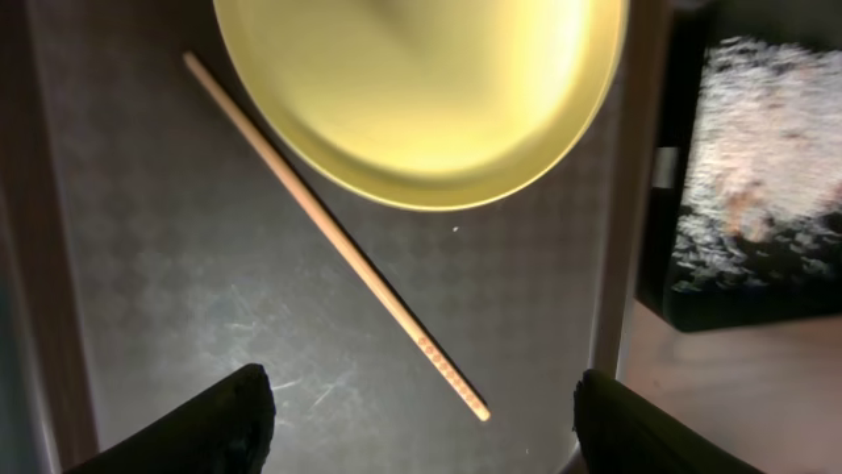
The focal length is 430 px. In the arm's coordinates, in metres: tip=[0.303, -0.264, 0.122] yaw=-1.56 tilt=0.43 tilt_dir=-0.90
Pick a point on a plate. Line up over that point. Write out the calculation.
Plate: at (430, 98)
Spot straight below the gripper: (336, 257)
Error right in the image ~ 0.048 m
Error up in the image ~ 0.077 m
Image right, in the arm's axes = (cos(yaw), sin(yaw)) = (cos(-1.56), sin(-1.56)) = (0.011, -1.000)
Image up, in the arm's axes = (-sin(yaw), cos(yaw)) = (1.000, 0.011)
Move = error right * image right + error up * image up = 0.048 * (0.011, -1.000) + 0.077 * (1.000, 0.011) = (0.078, -0.047) m
New position = tip + move = (0.303, -0.264) + (0.078, -0.047) = (0.381, -0.311) m
Length of the move = sqrt(0.078**2 + (-0.047)**2) = 0.091 m
Lined up already (within 0.02 m)? 0.091 >= 0.02, so no
